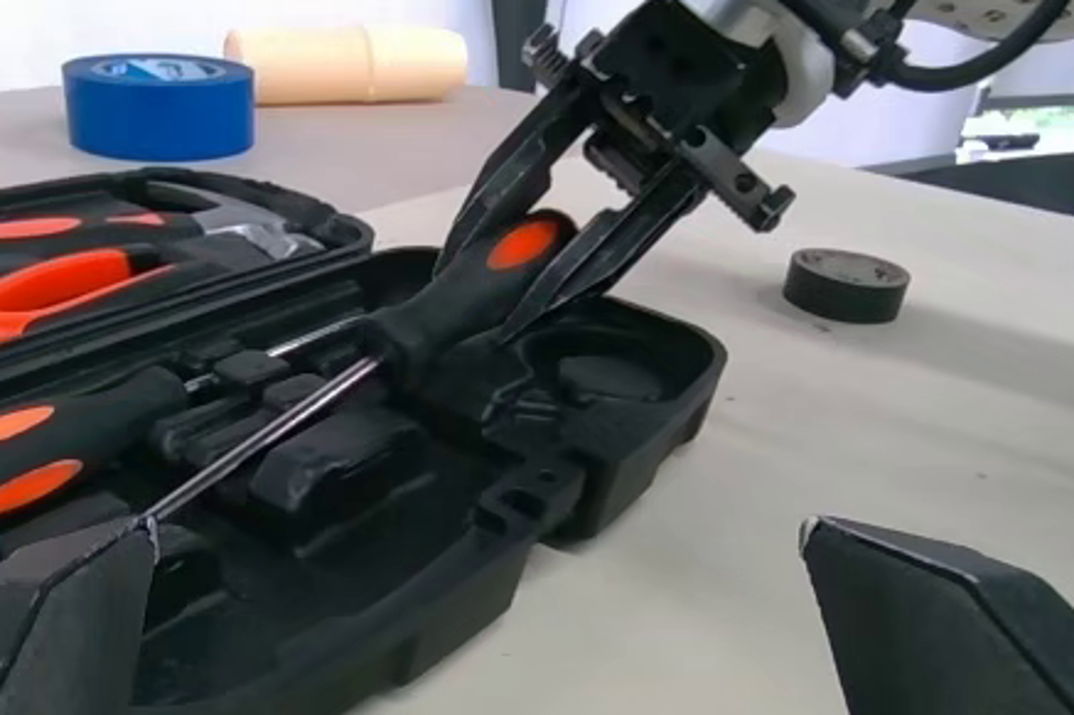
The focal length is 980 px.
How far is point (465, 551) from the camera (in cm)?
20.8
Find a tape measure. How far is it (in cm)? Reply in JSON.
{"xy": [160, 106], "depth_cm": 55.3}
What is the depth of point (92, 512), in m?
0.224
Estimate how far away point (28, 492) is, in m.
0.227
